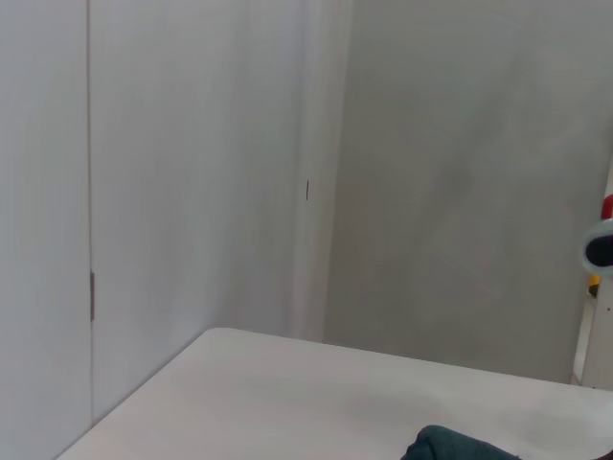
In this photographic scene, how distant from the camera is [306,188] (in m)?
1.23

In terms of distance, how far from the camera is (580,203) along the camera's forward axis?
1.57m

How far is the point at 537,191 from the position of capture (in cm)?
157.9

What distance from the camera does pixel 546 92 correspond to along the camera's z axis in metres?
1.53

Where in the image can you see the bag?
(459, 447)

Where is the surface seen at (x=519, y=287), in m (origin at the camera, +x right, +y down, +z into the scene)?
(0.612, 0.154, 1.639)

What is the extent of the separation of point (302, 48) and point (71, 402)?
744 millimetres

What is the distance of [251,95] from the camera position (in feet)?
2.70

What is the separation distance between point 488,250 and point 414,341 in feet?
1.11

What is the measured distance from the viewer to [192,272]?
2.331ft

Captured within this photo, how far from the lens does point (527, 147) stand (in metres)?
1.56

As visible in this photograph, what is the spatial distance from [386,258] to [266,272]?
70.4 centimetres

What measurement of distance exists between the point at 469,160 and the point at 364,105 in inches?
12.59

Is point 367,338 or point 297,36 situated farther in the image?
point 367,338

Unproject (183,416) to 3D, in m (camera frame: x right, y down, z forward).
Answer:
(-0.115, 0.181, 0.577)

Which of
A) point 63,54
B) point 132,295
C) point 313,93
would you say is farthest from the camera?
point 313,93

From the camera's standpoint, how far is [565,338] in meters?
1.66

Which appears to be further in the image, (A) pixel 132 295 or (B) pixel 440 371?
(B) pixel 440 371
